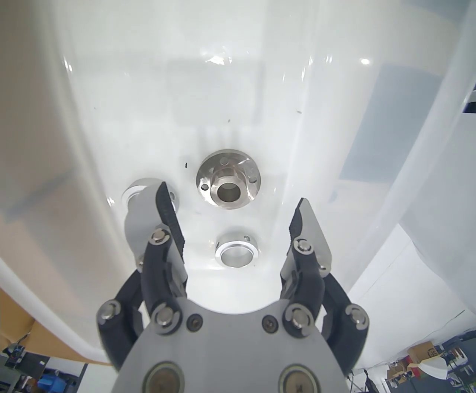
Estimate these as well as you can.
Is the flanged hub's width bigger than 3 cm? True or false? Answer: true
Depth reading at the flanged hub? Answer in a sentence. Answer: The depth is 14.4 cm.
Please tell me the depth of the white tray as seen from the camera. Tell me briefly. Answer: Somewhere near 12.4 cm.
